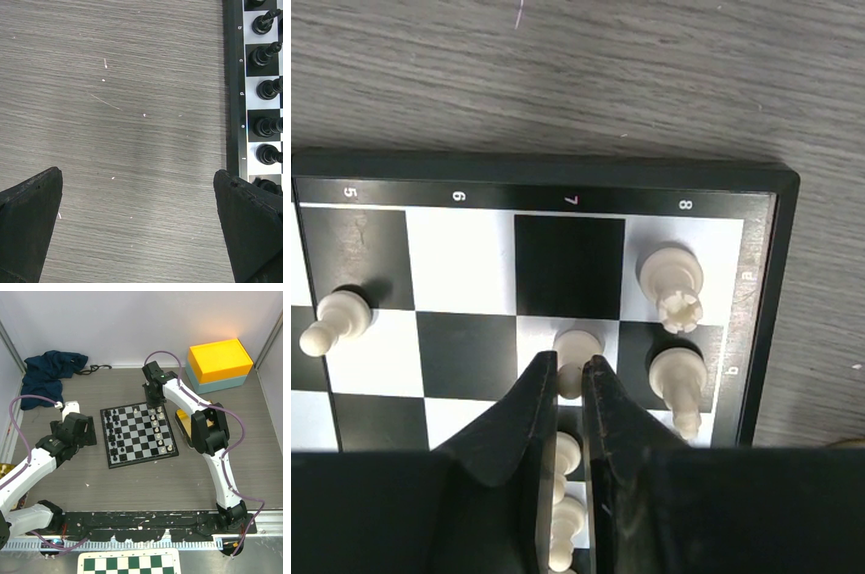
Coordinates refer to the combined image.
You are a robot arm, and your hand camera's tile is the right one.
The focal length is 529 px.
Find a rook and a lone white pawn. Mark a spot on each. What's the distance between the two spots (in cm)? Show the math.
Rook: pixel (672, 284), depth ≈ 13.7 cm
Lone white pawn: pixel (336, 323), depth ≈ 15.1 cm
Gap across the image ≈ 9.5 cm
Depth gap = 15.1 - 13.7 = 1.4 cm
Straight-line distance = sqrt(gap across the image^2 + depth gap^2) = sqrt(9.5^2 + 1.4^2) = 9.6 cm
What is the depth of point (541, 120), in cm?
15.5
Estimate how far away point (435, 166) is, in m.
0.148
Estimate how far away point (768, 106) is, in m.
0.150
